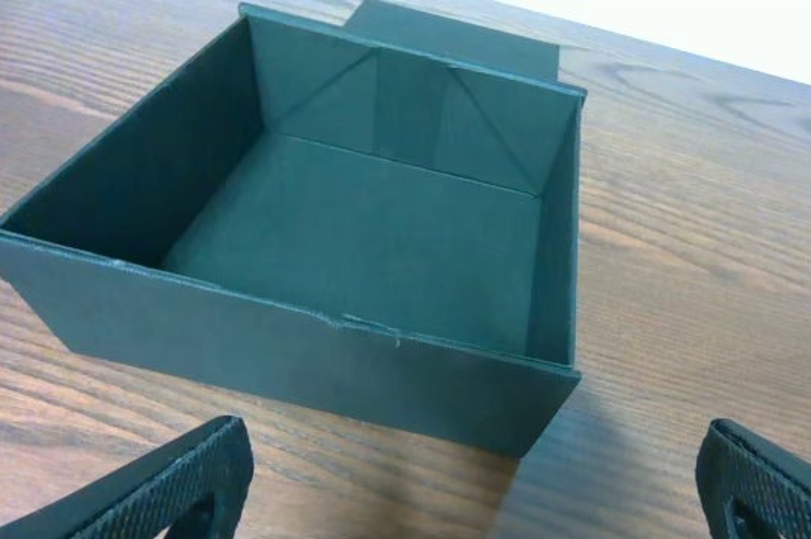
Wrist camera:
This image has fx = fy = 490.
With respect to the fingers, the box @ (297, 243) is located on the left.
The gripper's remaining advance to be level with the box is 18.1 cm.
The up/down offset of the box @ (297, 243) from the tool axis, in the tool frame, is 3.4 cm down.
